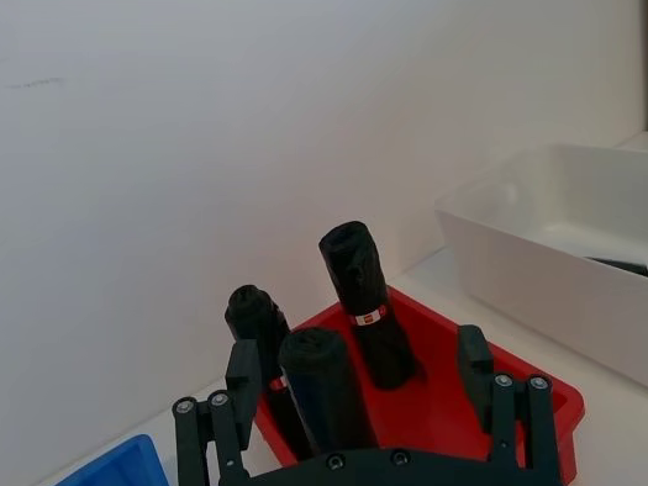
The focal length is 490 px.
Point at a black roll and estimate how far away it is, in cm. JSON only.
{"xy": [348, 248], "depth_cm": 39.2}
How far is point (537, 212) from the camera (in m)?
0.615
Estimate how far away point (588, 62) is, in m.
0.748
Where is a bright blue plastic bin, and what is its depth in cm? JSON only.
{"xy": [131, 468], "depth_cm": 38.2}
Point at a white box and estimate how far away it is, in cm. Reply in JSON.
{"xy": [556, 205], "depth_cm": 61.7}
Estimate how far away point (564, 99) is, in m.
0.736
